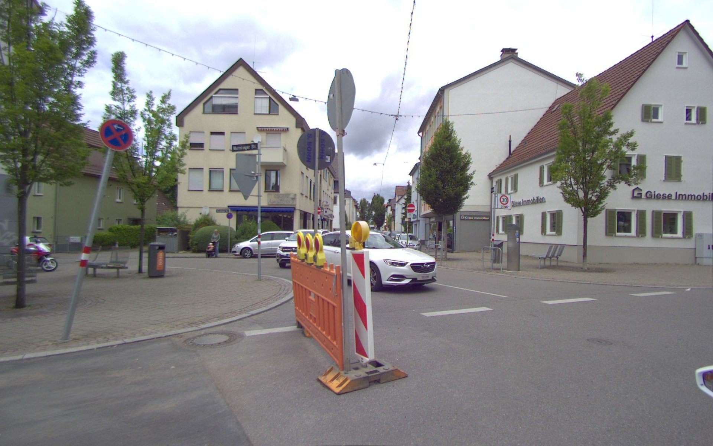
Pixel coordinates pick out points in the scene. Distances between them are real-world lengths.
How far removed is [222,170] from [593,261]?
25685 mm

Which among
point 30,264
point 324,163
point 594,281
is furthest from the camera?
point 594,281

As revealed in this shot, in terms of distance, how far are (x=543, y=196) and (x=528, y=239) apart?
107 inches

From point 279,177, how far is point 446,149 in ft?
50.0

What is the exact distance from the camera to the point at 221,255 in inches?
840

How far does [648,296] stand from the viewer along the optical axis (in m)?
8.25

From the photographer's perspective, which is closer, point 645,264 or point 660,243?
point 645,264

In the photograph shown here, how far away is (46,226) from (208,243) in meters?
15.4

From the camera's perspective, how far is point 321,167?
5552 mm

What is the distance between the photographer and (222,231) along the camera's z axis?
25.6 metres

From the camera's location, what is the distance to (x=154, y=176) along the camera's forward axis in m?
13.2

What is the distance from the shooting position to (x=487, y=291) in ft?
28.5

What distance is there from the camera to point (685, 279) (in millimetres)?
11010

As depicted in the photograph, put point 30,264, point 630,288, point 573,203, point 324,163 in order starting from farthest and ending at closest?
point 573,203 > point 630,288 > point 30,264 > point 324,163

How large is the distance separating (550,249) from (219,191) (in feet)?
78.7

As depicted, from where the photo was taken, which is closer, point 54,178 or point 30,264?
point 54,178

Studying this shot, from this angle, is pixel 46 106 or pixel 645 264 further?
pixel 645 264

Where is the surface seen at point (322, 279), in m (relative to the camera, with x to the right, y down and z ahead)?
(-0.39, 0.55, 3.88)

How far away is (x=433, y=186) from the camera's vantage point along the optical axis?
1832cm

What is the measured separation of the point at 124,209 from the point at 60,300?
3222cm

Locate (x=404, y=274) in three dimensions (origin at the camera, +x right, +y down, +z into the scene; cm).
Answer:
(105, 108, 851)

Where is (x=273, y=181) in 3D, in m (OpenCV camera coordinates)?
(-6.82, -3.39, 29.25)

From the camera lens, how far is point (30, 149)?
21.4ft
